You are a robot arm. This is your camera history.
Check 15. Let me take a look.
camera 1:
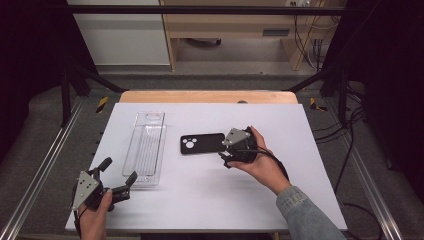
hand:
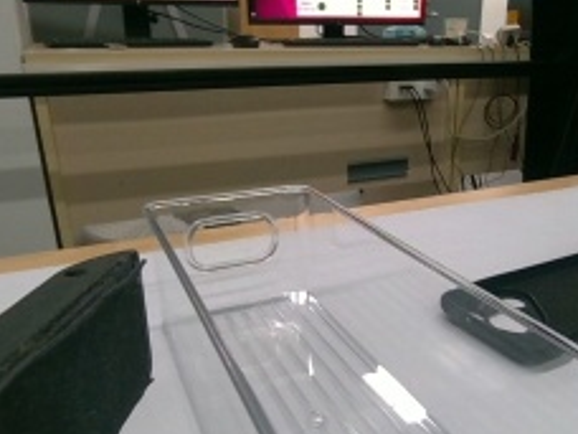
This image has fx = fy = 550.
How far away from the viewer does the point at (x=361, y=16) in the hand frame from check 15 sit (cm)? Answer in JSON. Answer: {"value_cm": 185.8}
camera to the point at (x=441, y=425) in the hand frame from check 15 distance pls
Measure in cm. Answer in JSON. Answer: {"value_cm": 23.5}
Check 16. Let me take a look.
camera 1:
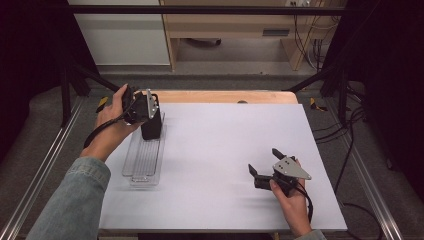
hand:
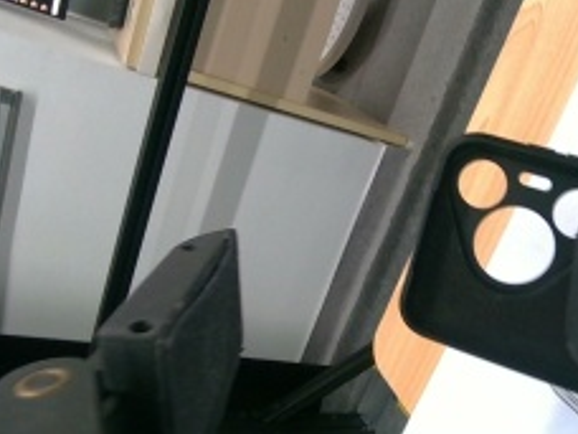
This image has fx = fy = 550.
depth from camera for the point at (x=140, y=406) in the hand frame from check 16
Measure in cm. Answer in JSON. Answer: {"value_cm": 7.0}
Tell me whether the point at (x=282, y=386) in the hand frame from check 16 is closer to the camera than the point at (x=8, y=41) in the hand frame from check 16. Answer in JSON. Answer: {"value": false}
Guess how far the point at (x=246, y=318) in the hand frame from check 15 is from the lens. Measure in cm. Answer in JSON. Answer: {"value_cm": 33.8}
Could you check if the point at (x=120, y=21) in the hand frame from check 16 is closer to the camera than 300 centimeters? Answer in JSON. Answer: {"value": true}
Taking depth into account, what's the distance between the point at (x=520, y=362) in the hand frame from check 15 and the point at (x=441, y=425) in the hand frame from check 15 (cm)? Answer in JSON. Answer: {"value_cm": 7.3}
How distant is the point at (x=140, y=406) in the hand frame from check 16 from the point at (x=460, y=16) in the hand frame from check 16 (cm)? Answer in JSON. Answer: {"value_cm": 149.6}
